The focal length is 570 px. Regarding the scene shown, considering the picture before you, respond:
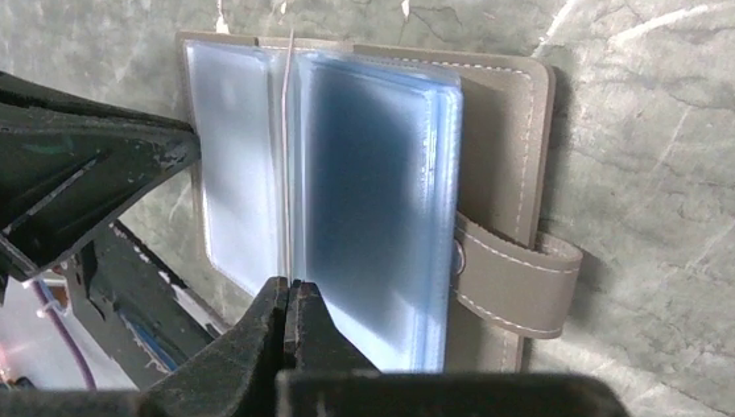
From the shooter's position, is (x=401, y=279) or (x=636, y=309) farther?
(x=401, y=279)

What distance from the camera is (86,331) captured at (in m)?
0.431

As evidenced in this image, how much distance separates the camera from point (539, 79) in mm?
131

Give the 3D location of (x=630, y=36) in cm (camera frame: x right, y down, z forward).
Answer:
(5.2, -3.5, 12.0)

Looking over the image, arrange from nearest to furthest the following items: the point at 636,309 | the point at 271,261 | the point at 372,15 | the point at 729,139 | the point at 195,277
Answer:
1. the point at 729,139
2. the point at 636,309
3. the point at 372,15
4. the point at 271,261
5. the point at 195,277

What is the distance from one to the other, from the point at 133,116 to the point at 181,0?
1.95 inches

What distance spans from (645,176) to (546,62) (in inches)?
1.28

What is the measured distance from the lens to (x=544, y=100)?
0.130 meters

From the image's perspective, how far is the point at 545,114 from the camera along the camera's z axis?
0.131 metres

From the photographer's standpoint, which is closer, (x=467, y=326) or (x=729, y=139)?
(x=729, y=139)

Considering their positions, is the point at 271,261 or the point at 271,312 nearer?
the point at 271,312

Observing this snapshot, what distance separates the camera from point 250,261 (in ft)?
0.739

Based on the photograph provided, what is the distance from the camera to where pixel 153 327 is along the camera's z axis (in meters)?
0.337

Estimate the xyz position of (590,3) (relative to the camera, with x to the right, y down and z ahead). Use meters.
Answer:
(0.046, -0.042, 0.123)

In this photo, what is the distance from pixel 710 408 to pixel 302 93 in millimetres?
132

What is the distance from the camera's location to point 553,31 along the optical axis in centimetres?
13.0

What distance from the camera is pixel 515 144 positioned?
13.7 centimetres

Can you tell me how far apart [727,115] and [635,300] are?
0.145ft

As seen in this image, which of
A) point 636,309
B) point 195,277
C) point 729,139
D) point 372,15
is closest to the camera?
point 729,139

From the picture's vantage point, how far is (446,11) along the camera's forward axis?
146 mm

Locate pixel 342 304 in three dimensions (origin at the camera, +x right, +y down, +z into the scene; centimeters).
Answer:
(-0.9, 3.1, 18.7)

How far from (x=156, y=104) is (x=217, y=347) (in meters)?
0.192

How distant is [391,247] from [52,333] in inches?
18.86
